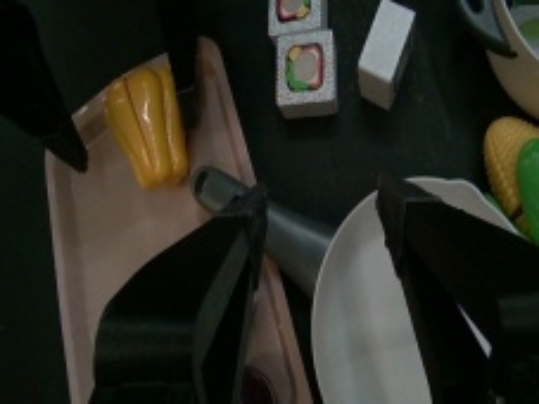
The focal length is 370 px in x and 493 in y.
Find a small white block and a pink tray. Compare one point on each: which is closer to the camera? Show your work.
Small white block: at (385, 53), depth ≈ 21.5 cm
Pink tray: at (105, 226), depth ≈ 26.9 cm
Compare the depths: 21.5 < 26.9
Answer: small white block
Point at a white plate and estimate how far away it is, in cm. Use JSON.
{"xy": [369, 364], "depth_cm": 21.2}
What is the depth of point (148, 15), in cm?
30.1
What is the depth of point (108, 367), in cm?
7.1
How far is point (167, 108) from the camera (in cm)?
25.0
